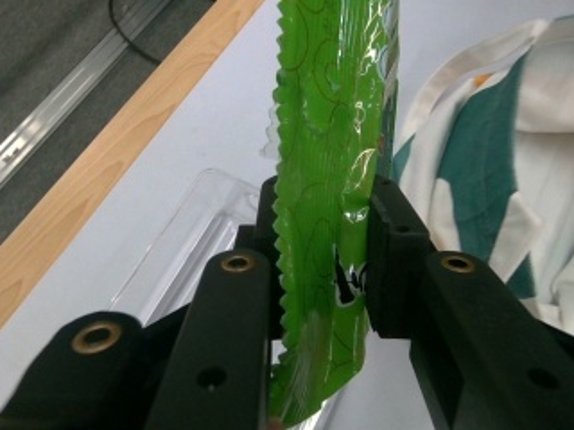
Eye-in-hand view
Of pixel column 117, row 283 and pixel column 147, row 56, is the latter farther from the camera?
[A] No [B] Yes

[B] Yes

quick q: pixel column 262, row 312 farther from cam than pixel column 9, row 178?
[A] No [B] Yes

[A] No

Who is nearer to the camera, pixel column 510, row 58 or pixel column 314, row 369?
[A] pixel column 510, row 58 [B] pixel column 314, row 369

[B] pixel column 314, row 369

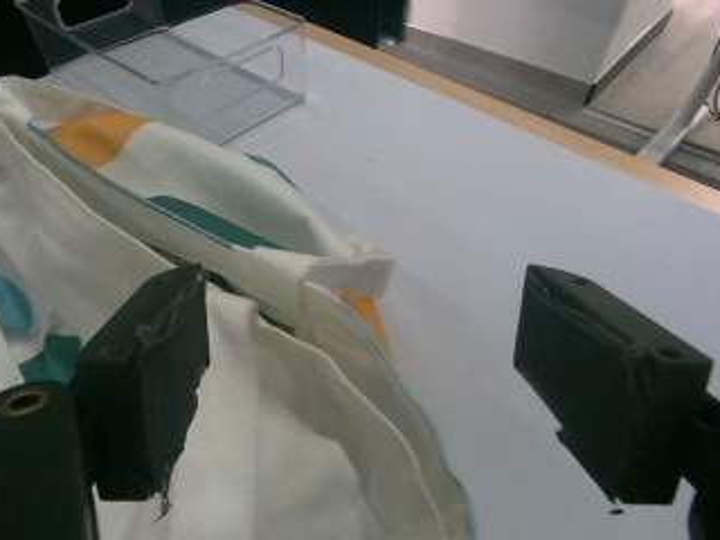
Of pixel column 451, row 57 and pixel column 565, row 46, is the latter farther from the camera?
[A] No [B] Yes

[A] No

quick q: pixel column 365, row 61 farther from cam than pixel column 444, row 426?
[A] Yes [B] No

[A] Yes

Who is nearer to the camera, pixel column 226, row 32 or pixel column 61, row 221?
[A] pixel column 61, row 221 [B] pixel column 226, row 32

[A] pixel column 61, row 221

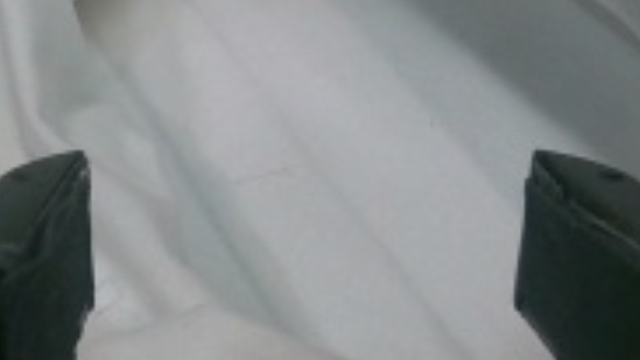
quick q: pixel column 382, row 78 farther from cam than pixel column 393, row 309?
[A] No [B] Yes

[B] Yes

